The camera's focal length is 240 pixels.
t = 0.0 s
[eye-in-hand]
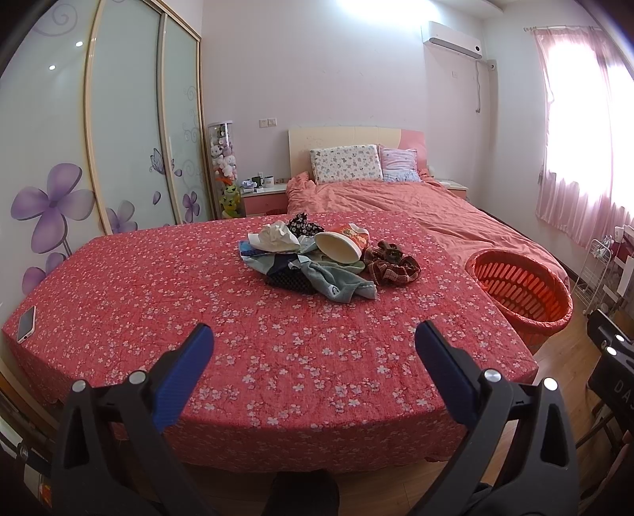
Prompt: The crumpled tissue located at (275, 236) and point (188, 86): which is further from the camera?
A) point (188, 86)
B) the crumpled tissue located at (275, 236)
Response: A

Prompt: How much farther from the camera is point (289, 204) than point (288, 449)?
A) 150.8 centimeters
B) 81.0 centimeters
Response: A

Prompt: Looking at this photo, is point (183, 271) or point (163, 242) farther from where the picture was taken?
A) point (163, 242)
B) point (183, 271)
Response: A

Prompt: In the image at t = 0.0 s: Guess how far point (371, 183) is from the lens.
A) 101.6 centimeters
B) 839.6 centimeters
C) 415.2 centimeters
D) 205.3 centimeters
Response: D

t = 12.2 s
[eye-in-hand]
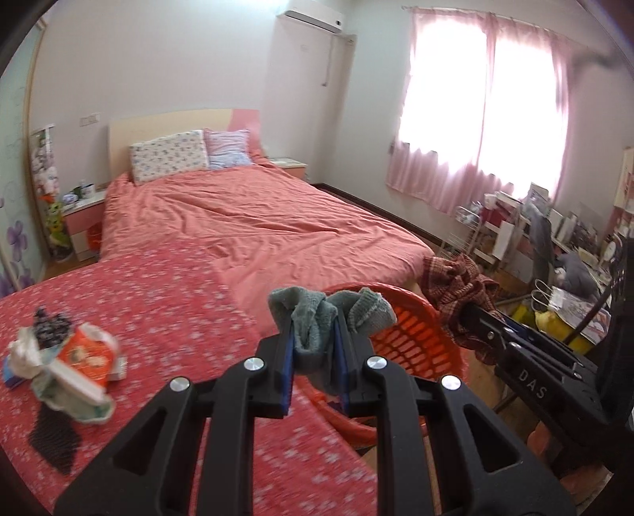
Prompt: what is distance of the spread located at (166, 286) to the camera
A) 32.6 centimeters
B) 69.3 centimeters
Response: A

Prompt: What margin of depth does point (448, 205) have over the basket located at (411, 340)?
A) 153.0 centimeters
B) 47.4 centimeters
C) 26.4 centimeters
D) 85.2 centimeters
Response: A

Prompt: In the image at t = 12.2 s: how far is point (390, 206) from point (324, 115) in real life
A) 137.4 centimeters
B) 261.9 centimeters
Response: A

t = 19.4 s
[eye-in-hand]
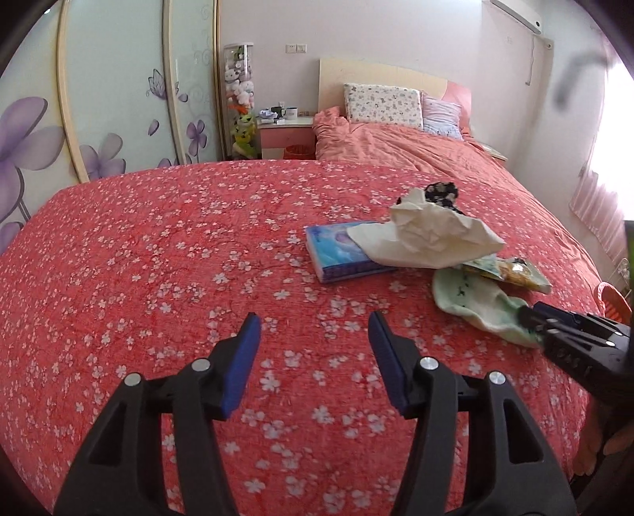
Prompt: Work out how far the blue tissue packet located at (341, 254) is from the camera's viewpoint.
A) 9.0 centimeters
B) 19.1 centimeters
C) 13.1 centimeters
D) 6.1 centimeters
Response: B

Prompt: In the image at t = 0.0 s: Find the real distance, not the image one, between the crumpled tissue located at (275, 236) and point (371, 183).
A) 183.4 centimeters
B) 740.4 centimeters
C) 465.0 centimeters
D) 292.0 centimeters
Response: A

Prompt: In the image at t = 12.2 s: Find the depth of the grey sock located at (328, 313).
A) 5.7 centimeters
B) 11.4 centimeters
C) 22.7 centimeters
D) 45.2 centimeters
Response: B

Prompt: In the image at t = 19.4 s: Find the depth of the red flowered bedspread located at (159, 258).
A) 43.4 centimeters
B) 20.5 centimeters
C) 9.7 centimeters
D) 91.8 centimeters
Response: B

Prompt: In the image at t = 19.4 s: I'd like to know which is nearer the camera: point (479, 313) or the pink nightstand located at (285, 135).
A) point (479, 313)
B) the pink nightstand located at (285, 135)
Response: A

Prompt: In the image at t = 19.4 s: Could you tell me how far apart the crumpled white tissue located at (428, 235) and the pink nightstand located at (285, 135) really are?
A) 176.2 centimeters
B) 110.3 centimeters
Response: A

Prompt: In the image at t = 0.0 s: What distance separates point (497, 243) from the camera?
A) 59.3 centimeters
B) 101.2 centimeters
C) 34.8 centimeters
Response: B

